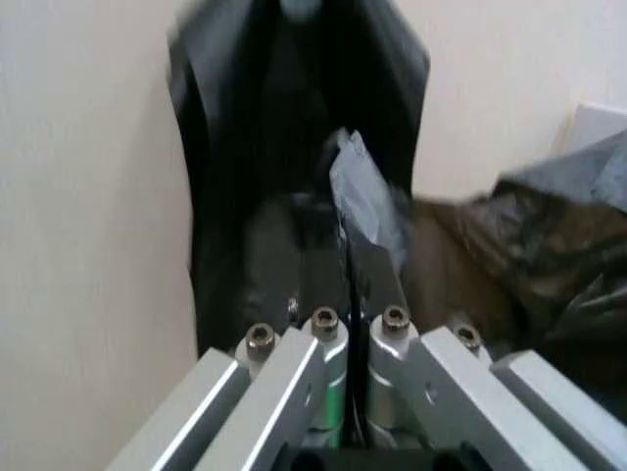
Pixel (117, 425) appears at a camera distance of 434 millimeters.
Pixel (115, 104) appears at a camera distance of 312 millimeters.
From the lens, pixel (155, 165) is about 343 millimeters away.
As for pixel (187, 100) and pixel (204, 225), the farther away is pixel (204, 225).
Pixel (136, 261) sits 370 millimeters from the camera.
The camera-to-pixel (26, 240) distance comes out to 322 millimeters.
